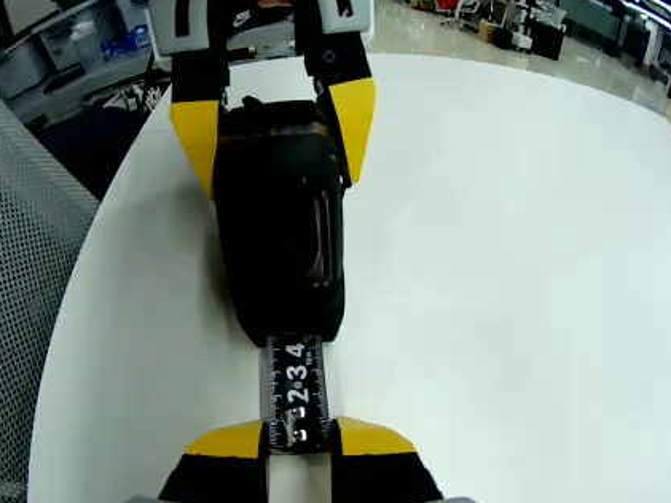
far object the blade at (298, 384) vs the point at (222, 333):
The point at (222, 333).
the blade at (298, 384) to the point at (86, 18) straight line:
51 in.
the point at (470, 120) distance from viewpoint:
12 in.
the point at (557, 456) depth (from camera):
4 in.
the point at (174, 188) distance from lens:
9 in.
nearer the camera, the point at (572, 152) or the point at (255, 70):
The point at (572, 152).
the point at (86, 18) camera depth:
27 in.
